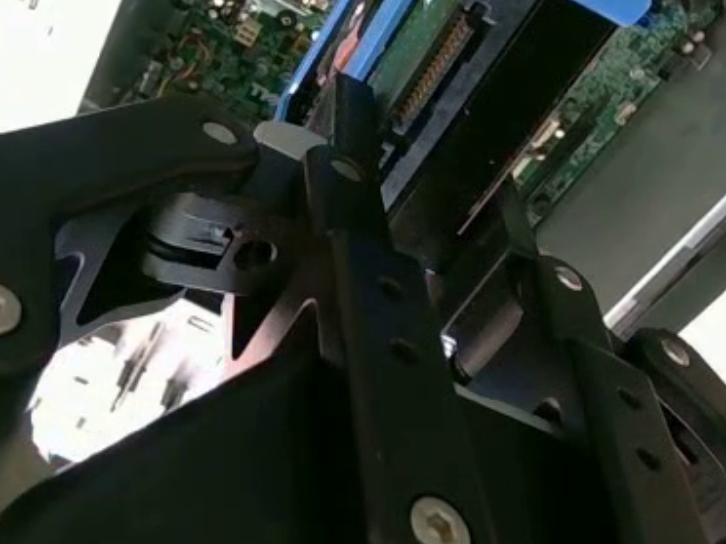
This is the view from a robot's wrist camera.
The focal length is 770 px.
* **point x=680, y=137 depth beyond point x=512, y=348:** 0.266 m.
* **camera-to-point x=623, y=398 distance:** 0.096 m.
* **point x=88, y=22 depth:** 0.279 m.
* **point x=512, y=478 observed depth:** 0.084 m.
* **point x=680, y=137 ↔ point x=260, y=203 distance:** 0.327 m.
